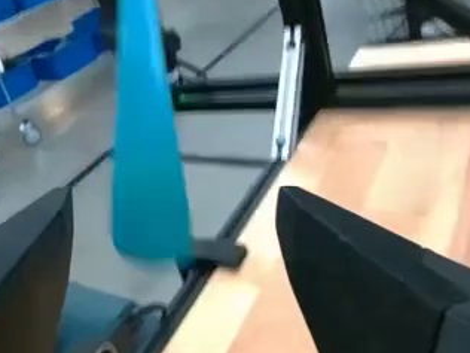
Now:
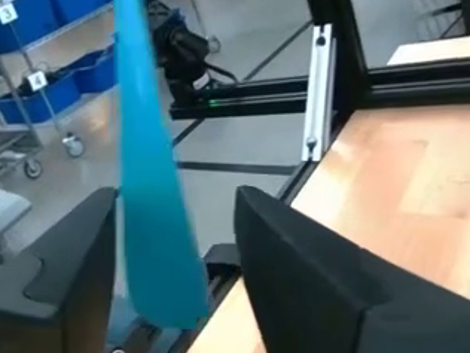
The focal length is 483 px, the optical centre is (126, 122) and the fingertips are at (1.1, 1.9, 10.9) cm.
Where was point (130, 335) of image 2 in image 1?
[115, 329]
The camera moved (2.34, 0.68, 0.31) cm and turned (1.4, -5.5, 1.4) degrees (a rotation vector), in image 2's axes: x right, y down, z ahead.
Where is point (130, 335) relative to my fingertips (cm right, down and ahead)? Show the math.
In image 1: (115, 329)
Lens distortion: small
Without the rotation = (115, 329) rotated by (-1.4, 5.5, -1.4) degrees = (167, 343)
Shift in x = 167 − 130 = 37 px
Pixels from centre = 167 − 126 = 41 px
Depth = (focal length × move right − pixels from centre × move ahead) / shift = (483 × 2.34 − 41 × 0.31) / 37 = (1130.22 − 12.71) / 37 = 1117.51 / 37 = 30.2 cm
Right of the camera = (x − centre x) × depth / focal length = (130 − 126) × 30.2 / 483 = 0.3 cm
Down from the camera = (y − centre y) × depth / focal length = (335 − 122) × 30.2 / 483 = 13.3 cm
From the fingertips = (right, down, depth) − fingertips = (0.3, 13.3, 30.2) − (1.1, 1.9, 10.9) = (-0.8, 11.4, 19.3) cm
Is that point where the fingertips would close? no
